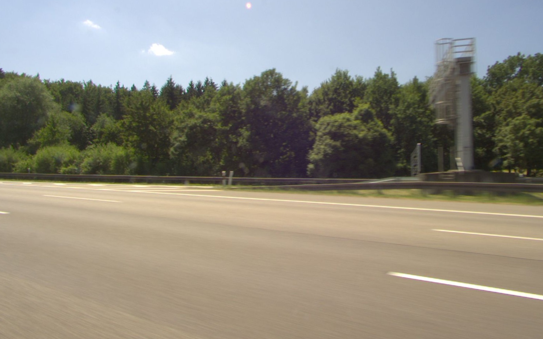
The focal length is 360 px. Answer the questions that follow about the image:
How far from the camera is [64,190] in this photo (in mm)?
21125

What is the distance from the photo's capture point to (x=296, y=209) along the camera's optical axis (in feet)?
39.6

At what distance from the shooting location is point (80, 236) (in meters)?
7.82

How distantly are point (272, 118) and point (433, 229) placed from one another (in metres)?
29.4

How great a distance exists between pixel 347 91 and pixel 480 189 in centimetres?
3727

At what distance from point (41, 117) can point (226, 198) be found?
59.5 m

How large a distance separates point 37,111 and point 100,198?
5676cm

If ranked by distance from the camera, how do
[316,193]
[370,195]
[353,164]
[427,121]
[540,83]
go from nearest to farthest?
1. [370,195]
2. [316,193]
3. [353,164]
4. [427,121]
5. [540,83]

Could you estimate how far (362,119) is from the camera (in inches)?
1396

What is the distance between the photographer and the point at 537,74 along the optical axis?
52.1m

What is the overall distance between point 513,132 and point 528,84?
14.2 m

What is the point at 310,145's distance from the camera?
3562 centimetres

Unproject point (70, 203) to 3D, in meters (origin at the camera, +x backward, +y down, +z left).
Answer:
(-14.14, 1.21, 7.51)

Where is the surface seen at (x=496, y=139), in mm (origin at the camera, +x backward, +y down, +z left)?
(-46291, -3866, -30216)

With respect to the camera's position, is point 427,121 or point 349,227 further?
point 427,121

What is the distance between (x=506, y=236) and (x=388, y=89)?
41.0 metres

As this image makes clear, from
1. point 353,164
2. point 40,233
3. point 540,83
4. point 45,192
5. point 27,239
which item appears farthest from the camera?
point 540,83

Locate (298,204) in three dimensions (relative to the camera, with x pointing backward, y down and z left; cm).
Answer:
(-1375, 128, -106)

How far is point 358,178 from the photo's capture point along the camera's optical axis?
3250cm

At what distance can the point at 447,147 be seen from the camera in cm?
4304

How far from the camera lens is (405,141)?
161 feet

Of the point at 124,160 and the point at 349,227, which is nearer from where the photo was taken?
the point at 349,227

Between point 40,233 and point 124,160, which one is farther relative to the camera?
point 124,160
